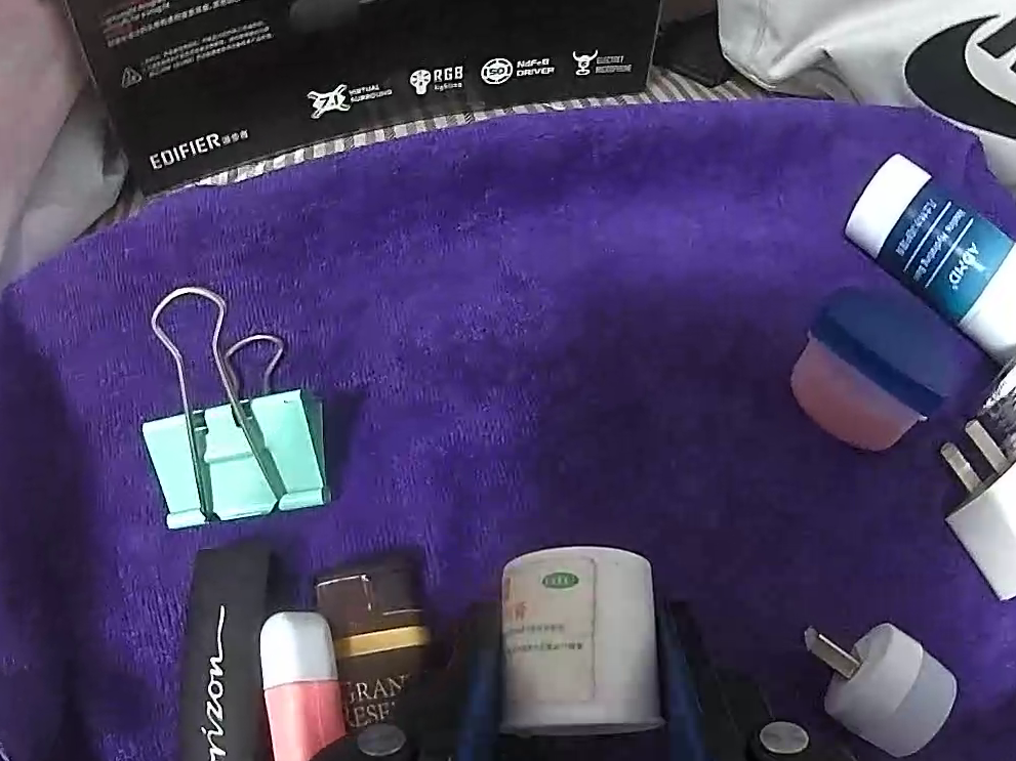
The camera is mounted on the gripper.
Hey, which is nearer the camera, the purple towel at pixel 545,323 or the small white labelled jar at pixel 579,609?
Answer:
The small white labelled jar
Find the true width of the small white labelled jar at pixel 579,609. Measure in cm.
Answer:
Roughly 2.6 centimetres
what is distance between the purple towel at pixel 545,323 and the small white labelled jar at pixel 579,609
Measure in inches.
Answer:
Roughly 3.4 inches
